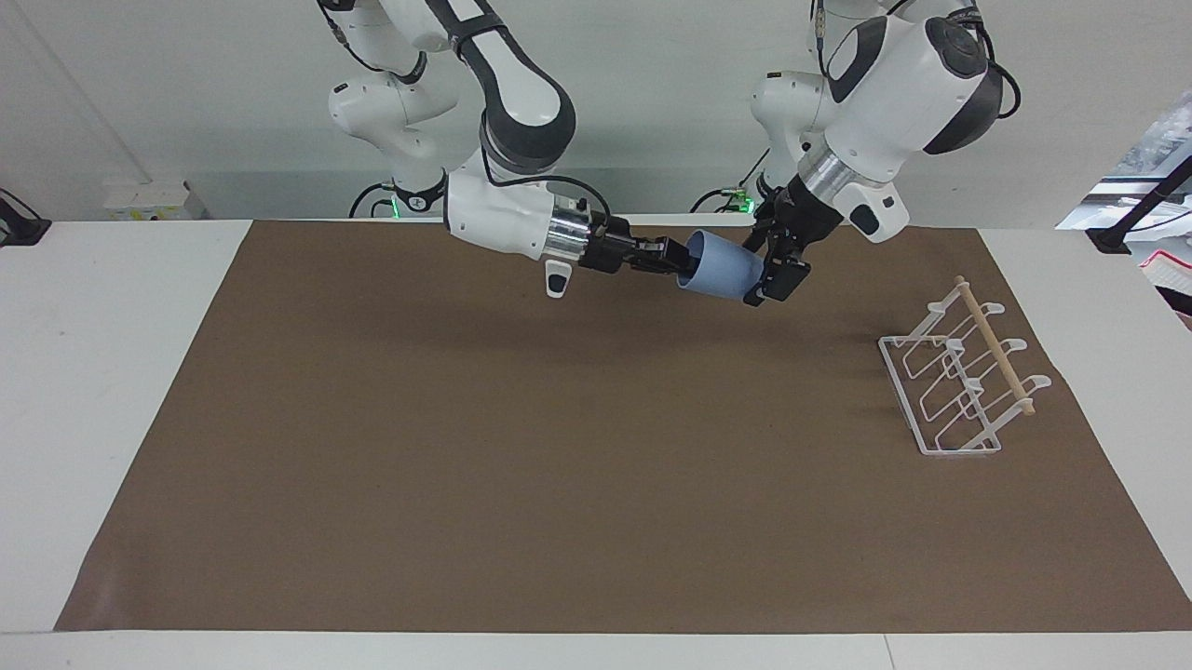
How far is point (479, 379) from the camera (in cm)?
101.5
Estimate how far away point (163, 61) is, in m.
1.548
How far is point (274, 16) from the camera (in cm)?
146.0
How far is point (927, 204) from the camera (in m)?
2.047
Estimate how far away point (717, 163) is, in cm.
188.6
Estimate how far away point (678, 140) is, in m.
1.818
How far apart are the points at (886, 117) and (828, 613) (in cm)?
64.9
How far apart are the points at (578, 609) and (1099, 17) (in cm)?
198.8
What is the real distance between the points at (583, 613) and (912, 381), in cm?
69.3
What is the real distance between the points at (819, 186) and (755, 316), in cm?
52.1
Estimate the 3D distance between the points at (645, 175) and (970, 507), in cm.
137.4
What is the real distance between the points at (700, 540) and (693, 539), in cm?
1.1
